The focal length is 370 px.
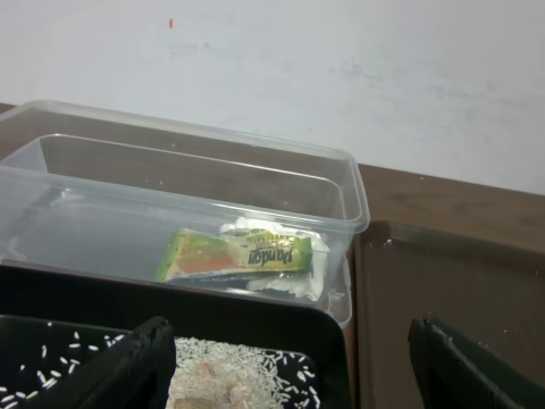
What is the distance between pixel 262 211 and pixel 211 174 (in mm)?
136

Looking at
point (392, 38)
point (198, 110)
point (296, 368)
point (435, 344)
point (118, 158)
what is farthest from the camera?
point (198, 110)

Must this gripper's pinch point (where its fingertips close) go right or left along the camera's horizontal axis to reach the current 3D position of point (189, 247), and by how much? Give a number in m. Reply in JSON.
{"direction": "left", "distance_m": 0.073}

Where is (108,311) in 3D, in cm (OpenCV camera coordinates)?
(-12.1, 7.9, 27.7)

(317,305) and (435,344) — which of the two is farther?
(317,305)

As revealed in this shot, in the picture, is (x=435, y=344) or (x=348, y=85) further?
(x=348, y=85)

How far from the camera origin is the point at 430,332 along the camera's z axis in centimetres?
8.2

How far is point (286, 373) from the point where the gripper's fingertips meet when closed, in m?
0.192

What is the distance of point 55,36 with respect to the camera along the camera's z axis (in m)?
0.561

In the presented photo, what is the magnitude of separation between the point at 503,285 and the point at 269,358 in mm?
274

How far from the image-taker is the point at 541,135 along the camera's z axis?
0.559 m

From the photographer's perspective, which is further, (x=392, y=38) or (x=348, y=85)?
(x=348, y=85)

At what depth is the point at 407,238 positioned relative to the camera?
0.432 meters

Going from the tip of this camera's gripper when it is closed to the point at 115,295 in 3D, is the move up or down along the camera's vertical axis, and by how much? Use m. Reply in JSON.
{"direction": "down", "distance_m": 0.033}

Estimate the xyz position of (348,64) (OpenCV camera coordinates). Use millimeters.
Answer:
(112, -206, 538)

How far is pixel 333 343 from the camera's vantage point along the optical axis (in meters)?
0.264

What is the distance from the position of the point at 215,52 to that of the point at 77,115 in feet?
0.800

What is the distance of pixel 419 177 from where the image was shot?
596 millimetres

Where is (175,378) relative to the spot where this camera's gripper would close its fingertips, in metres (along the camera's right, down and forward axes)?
(-0.069, 0.083, 0.155)

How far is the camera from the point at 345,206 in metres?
0.331

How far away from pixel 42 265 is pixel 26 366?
0.313ft

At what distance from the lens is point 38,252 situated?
31.5 cm

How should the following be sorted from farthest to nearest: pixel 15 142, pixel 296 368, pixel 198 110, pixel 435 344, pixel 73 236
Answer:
pixel 198 110 → pixel 15 142 → pixel 73 236 → pixel 296 368 → pixel 435 344

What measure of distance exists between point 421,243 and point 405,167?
0.700 ft

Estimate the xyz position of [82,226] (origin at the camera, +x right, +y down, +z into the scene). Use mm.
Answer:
(-150, 18, 297)

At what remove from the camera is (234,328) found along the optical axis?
28.0 cm

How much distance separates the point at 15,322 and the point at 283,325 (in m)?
0.195
